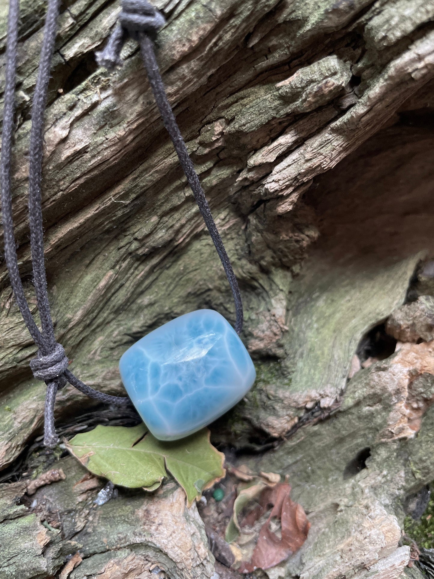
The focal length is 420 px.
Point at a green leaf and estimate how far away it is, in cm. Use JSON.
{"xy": [149, 458], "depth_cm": 7.4}
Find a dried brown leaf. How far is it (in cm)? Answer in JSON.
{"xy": [289, 529], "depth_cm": 7.2}
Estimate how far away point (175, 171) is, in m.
0.069
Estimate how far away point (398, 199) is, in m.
0.082
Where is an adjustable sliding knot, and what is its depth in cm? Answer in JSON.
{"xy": [51, 366], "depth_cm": 6.5}
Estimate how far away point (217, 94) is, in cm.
6.4
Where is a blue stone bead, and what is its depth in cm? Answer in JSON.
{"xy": [186, 373], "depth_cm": 7.0}
